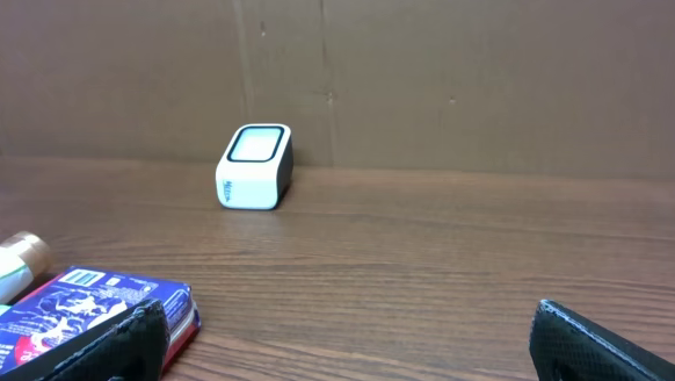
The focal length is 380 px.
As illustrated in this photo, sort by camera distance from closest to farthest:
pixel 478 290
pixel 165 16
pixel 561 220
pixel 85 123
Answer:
1. pixel 478 290
2. pixel 561 220
3. pixel 165 16
4. pixel 85 123

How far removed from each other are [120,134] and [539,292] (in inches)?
30.20

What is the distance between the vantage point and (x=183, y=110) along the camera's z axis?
69.2 centimetres

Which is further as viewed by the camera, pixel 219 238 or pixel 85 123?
pixel 85 123

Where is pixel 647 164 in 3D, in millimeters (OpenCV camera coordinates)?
(462, -39, 541)

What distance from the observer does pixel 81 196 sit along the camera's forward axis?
0.61 meters

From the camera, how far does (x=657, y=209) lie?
473 mm

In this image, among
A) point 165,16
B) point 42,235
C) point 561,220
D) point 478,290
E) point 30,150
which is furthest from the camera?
point 30,150

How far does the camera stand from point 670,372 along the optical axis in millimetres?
59

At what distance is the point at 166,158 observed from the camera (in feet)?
2.45

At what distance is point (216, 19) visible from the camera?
603 mm

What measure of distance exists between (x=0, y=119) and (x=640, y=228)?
1155mm

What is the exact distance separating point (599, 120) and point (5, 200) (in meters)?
0.93

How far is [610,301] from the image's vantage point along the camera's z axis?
0.34m

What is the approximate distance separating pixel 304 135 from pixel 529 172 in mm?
375

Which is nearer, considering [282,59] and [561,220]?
[561,220]

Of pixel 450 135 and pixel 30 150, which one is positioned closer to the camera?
pixel 450 135

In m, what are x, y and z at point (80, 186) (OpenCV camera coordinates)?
(-0.438, -0.007, 0.649)

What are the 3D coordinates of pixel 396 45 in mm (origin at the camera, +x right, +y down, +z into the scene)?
(88, -216, 555)

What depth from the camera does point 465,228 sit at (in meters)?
0.46

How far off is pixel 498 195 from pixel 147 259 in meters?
0.47

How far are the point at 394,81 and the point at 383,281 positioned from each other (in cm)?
32.7

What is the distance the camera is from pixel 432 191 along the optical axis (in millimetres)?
558
